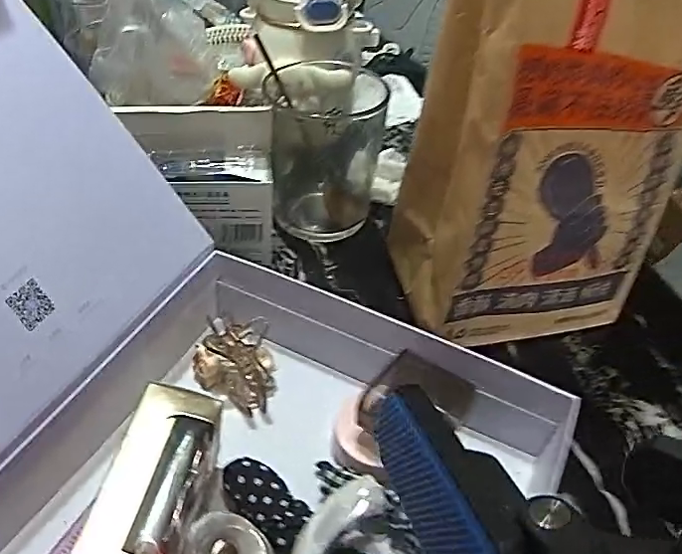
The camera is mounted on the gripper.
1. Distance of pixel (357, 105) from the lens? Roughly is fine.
The camera is 18in from pixel (357, 105).
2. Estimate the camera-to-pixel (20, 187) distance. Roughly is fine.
Somewhere near 10in.
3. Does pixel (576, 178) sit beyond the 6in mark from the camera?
Yep.
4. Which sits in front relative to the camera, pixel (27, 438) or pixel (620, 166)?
Pretty sure it's pixel (27, 438).
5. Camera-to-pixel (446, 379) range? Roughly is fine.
Maybe 12in.
